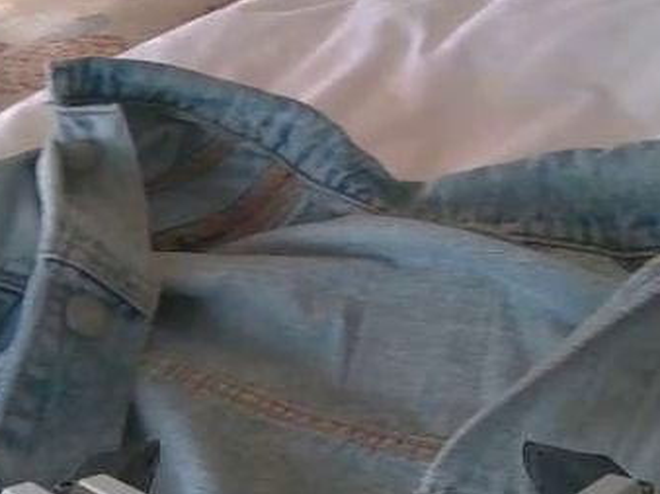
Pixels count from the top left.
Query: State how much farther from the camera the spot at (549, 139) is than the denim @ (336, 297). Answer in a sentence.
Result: The depth of the spot at (549, 139) exceeds that of the denim @ (336, 297) by 14.2 centimetres.
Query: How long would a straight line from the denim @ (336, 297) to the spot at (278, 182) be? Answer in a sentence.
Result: Measured point to point, the denim @ (336, 297) and the spot at (278, 182) are 9.4 centimetres apart.
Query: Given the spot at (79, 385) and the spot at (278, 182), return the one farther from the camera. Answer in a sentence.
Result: In this photo, of the spot at (79, 385) and the spot at (278, 182), the more distant one is the spot at (278, 182).
